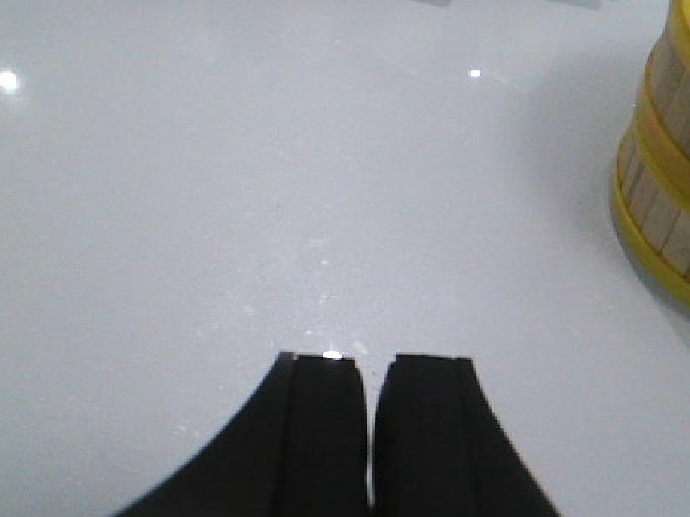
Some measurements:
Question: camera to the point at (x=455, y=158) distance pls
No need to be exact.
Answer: The camera depth at the point at (x=455, y=158) is 18 inches.

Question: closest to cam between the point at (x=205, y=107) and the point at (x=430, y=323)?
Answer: Measured from the camera, the closer of the point at (x=205, y=107) and the point at (x=430, y=323) is the point at (x=430, y=323).

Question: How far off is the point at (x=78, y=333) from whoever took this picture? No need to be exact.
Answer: The distance from the camera to the point at (x=78, y=333) comes out to 15 inches.

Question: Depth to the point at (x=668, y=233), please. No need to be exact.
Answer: In this image, the depth of the point at (x=668, y=233) is roughly 15 inches.

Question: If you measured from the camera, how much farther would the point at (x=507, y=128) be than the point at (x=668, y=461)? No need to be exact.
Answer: The camera's distance to the point at (x=507, y=128) is greater than its distance to the point at (x=668, y=461) by 6 inches.

